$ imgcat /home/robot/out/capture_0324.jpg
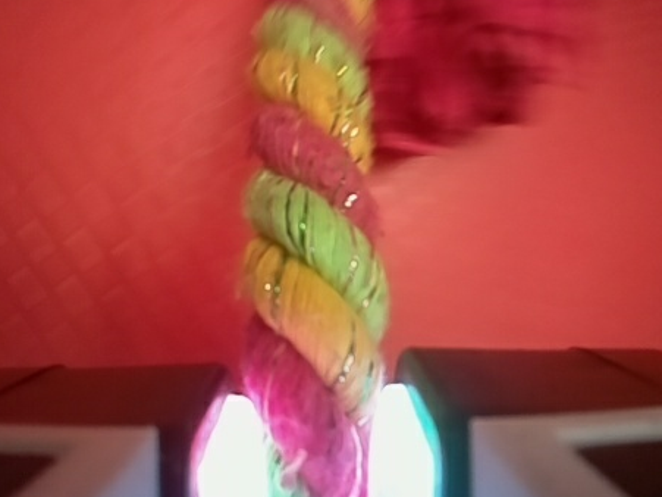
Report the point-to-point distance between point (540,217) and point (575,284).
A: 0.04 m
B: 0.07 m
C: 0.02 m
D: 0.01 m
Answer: C
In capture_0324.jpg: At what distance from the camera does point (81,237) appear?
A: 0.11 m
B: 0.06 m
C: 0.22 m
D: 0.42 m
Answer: A
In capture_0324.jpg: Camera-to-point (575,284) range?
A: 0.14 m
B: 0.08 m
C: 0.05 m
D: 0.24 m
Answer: A
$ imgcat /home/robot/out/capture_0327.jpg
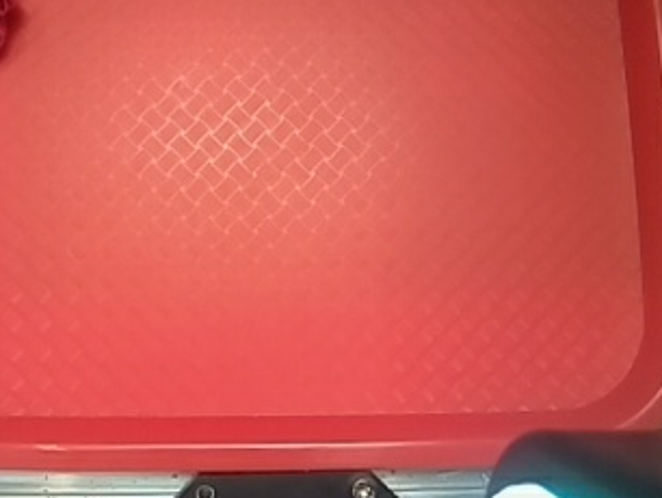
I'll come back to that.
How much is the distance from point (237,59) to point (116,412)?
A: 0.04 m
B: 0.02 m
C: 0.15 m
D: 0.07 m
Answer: C
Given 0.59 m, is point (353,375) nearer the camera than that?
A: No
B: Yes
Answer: B
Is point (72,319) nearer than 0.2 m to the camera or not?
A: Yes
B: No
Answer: B
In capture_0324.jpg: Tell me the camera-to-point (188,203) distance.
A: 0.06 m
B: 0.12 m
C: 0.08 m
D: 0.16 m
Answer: B
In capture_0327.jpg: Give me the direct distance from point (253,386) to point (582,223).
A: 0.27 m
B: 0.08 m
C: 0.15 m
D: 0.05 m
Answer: C
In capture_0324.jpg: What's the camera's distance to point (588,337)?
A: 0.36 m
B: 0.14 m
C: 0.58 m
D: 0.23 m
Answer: B
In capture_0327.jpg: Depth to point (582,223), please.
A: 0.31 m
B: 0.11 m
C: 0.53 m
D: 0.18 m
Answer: A
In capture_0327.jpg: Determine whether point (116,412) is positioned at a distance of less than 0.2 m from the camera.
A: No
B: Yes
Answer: A
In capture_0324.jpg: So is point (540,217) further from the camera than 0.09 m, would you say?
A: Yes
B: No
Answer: A
